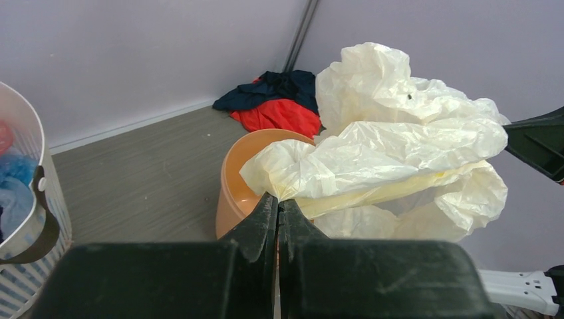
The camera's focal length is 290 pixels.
1. distance from camera to pixel (169, 62), in millimeters?
about 741 millimetres
2. Please report the distance between the lens and pixel (477, 123). I need it in millimeters.
about 210 millimetres
3. Could you tell me how far apart pixel (34, 231) and pixel (315, 250) really are, in millimeters?
about 436 millimetres
4. what is distance of pixel (235, 44) to the camera
I need it in millimeters.
about 850 millimetres
5. Depth-wise, pixel (315, 250) or pixel (34, 231): which comes first?
pixel (315, 250)
6. Depth estimate for pixel (497, 143), please. I need it in millimeters.
about 208 millimetres
7. distance camera pixel (485, 40)
I need it in millimeters.
about 639 millimetres
